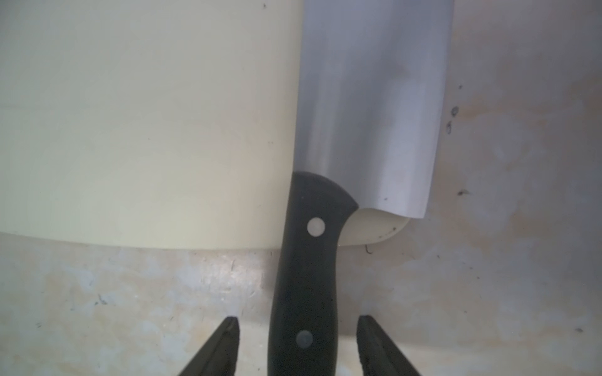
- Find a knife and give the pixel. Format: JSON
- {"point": [367, 107]}
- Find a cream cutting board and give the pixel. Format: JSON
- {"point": [146, 130]}
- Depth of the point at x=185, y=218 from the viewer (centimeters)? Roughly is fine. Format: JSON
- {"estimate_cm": 12}
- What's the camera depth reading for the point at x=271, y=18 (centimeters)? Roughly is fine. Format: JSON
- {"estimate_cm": 10}
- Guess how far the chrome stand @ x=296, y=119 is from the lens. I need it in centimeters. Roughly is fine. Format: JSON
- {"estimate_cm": null}
